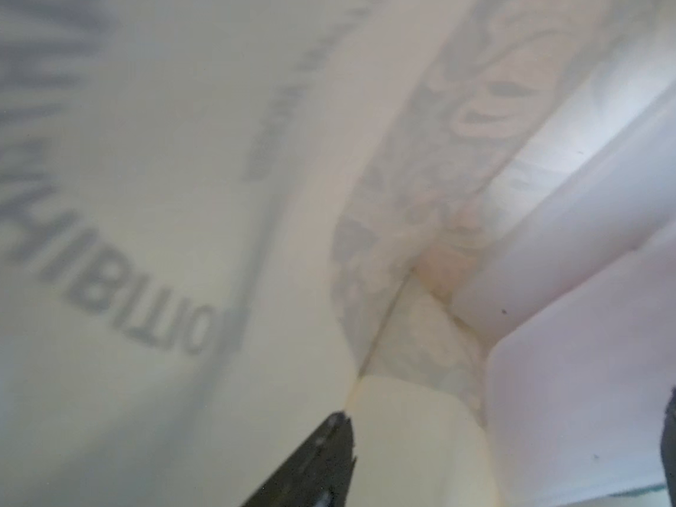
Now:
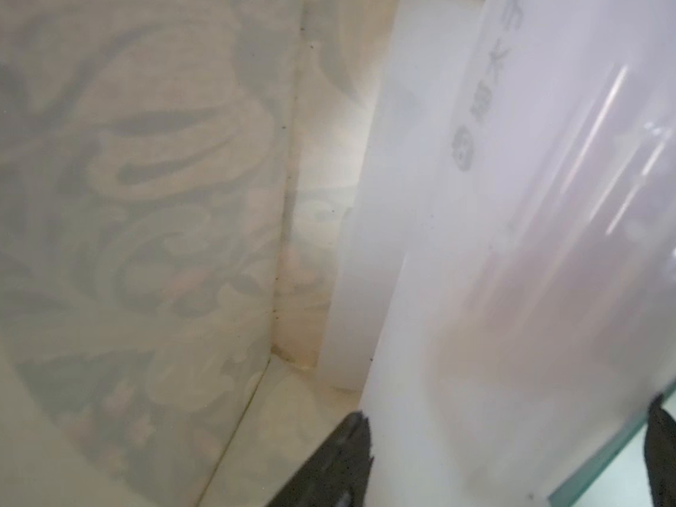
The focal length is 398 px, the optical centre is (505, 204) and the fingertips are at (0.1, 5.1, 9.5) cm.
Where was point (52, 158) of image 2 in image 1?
[456, 94]
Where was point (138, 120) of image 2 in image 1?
[501, 85]
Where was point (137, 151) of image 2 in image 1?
[484, 104]
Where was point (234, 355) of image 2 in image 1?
[398, 261]
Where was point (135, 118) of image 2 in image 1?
[501, 83]
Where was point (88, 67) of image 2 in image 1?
[513, 46]
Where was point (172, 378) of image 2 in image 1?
[372, 262]
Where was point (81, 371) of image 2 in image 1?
[352, 235]
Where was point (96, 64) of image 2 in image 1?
[517, 45]
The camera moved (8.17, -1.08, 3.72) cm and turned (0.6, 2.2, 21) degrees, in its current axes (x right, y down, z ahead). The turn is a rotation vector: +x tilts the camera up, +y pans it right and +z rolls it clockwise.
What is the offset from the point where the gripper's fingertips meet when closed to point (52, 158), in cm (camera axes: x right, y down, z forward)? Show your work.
Match in image 1: (456, 94)
Lens distortion: small
With the camera's turn undone = (456, 94) rotated by (-0.6, -2.2, -21) degrees = (405, 125)
Parallax in x = 405 − 52 = 353 px
Pixels from centre = 405 − 505 = -100 px
Depth = (focal length × move right − pixels from centre × move ahead) ÷ parallax = (398 × 8.17 − (-100) × 3.72) ÷ 353 = (3251.66 − (-372)) ÷ 353 = 3623.66 ÷ 353 = 10.3 cm
Right of the camera = (x − centre x) × depth ÷ focal length = (52 − 505) × 10.3 ÷ 398 = -11.7 cm
Down from the camera = (y − centre y) × depth ÷ focal length = (158 − 204) × 10.3 ÷ 398 = -1.2 cm
Offset = (right, down, depth) − fingertips = (-11.7, -1.2, 10.3) − (0.1, 5.1, 9.5) = (-11.8, -6.3, 0.8) cm
If I closed now, would that point be between the fingertips? no
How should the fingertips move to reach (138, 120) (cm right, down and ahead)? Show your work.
Match in image 1: (501, 85)
Lens distortion: small
With the camera's turn undone = (501, 85) rotated by (-0.6, -2.2, -21) degrees = (444, 101)
Parallax in x = 444 − 138 = 306 px
Pixels from centre = 444 − 505 = -61 px
Depth = (focal length × move right − pixels from centre × move ahead) ÷ parallax = (398 × 8.17 − (-61) × 3.72) ÷ 306 = (3251.66 − (-226.92)) ÷ 306 = 3478.58 ÷ 306 = 11.4 cm
Right of the camera = (x − centre x) × depth ÷ focal length = (138 − 505) × 11.4 ÷ 398 = -10.5 cm
Down from the camera = (y − centre y) × depth ÷ focal length = (120 − 204) × 11.4 ÷ 398 = -2.4 cm
Offset = (right, down, depth) − fingertips = (-10.5, -2.4, 11.4) − (0.1, 5.1, 9.5) = (-10.6, -7.5, 1.9) cm
If I closed now, would that point be between the fingertips? no
